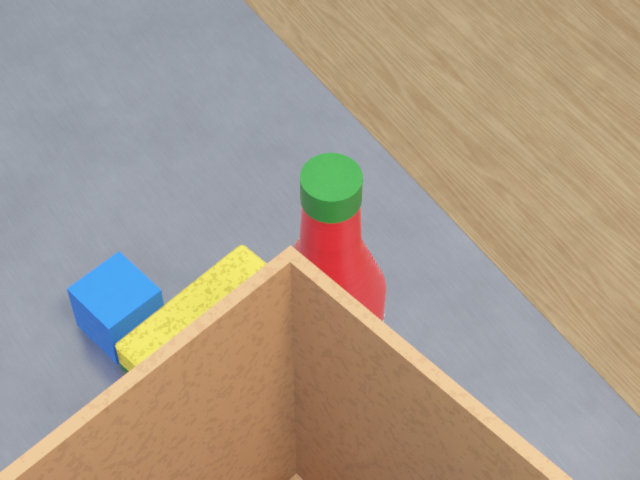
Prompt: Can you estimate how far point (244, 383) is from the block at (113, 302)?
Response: 7.3 in

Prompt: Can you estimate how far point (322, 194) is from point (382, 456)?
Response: 5.6 in

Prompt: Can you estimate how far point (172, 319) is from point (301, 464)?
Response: 5.0 in

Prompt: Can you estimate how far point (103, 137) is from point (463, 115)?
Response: 52.5 in

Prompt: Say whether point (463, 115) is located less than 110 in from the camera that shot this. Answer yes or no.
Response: yes

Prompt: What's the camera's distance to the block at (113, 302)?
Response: 31.3 in

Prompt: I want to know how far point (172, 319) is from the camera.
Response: 31.7 in

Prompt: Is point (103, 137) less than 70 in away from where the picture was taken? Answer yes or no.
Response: yes

